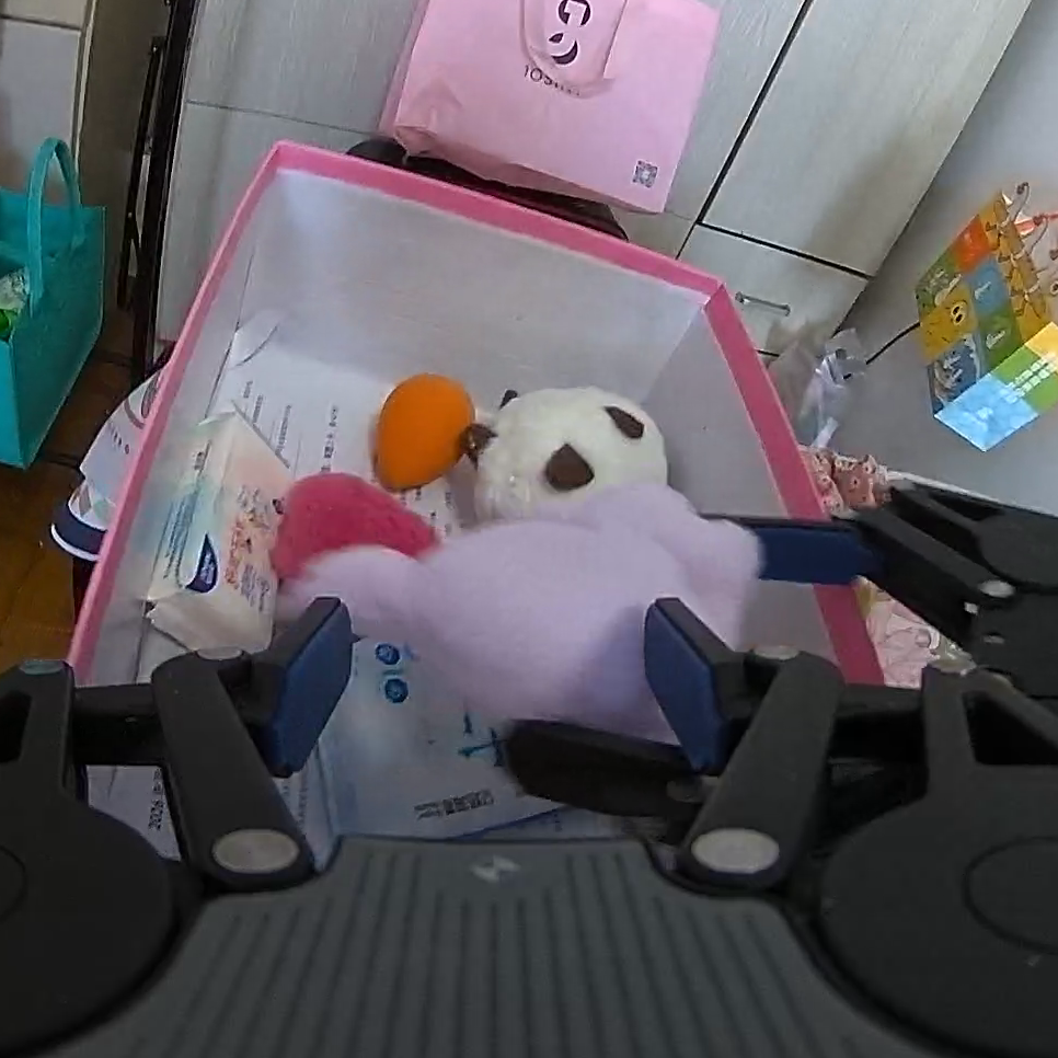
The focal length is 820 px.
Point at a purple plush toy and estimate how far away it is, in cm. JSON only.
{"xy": [520, 616], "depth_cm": 15.1}
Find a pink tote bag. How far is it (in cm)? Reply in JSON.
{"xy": [550, 67], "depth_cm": 80.5}
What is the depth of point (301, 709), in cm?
10.9
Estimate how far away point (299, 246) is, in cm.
33.5
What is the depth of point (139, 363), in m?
1.103
